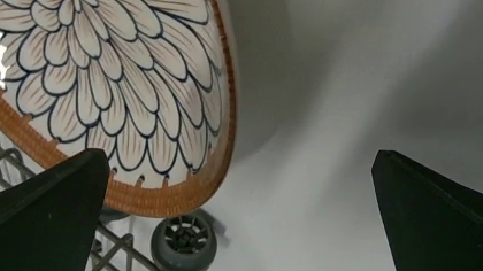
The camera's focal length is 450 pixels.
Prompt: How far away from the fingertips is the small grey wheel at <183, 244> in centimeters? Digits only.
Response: 10.9

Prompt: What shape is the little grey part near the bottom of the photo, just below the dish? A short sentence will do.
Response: It is round, like a small wheel.

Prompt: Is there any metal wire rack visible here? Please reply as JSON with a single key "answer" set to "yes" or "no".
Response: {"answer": "yes"}

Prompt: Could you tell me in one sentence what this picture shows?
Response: A patterned dish with a brown rim sits in a dark wire rack with a small grey wheel, above a pale smooth surface, with two black gripper fingers at the sides of the view.

